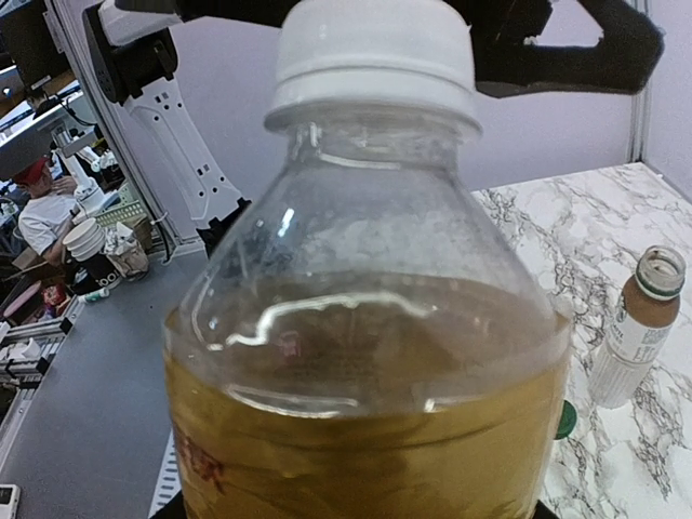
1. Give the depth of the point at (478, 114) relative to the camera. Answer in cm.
About 58.7 cm
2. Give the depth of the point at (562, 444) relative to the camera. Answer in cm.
About 26.9 cm
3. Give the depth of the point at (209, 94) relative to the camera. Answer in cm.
About 58.3 cm
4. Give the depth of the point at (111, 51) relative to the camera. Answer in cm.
About 31.8 cm
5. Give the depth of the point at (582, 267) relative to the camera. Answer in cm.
About 42.2 cm
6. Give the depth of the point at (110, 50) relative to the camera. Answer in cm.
About 31.5 cm
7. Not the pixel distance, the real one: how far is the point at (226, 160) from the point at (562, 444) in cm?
About 66.8 cm
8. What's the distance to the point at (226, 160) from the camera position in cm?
About 65.9 cm
